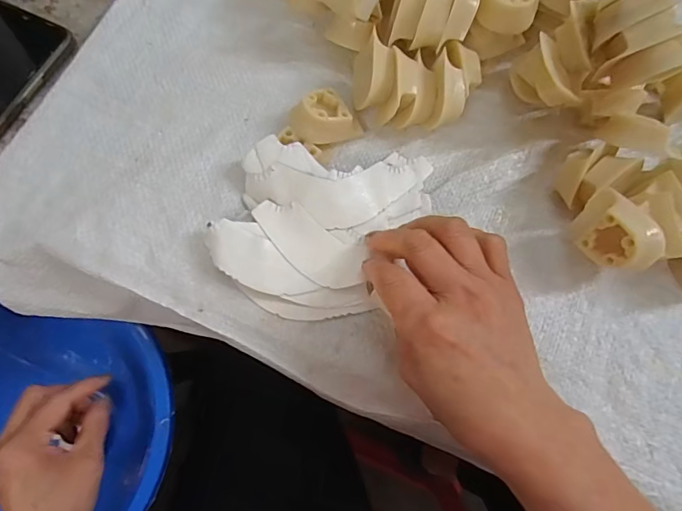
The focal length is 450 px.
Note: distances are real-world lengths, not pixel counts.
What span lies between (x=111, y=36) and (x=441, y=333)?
0.996ft

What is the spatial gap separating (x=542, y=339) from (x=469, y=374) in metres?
0.10

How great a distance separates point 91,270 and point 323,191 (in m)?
0.15

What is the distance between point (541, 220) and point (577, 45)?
112 millimetres

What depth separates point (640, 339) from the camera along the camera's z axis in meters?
0.29

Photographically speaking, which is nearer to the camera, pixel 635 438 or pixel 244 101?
pixel 635 438

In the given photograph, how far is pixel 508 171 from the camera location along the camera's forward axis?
0.31 m

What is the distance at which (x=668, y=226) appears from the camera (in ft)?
0.87

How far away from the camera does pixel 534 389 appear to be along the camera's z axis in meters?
0.22

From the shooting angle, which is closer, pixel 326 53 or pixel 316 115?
pixel 316 115

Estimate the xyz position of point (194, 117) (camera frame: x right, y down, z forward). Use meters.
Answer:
(-0.104, -0.098, 0.311)

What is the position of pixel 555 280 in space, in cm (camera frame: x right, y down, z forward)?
(13.9, 1.6, 29.8)

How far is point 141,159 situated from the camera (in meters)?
0.30

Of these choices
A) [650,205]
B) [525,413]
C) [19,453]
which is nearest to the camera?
[525,413]

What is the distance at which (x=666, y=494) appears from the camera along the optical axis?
267mm

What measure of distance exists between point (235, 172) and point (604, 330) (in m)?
0.26

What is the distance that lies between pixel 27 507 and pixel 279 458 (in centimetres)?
27.2

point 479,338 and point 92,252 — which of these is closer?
point 479,338

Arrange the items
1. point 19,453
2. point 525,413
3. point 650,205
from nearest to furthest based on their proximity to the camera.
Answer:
1. point 525,413
2. point 650,205
3. point 19,453

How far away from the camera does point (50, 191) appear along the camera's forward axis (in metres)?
0.29

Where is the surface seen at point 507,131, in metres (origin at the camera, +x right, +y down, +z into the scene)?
(0.120, -0.091, 0.325)

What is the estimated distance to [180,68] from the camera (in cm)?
31.7

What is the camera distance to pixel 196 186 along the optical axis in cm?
29.8
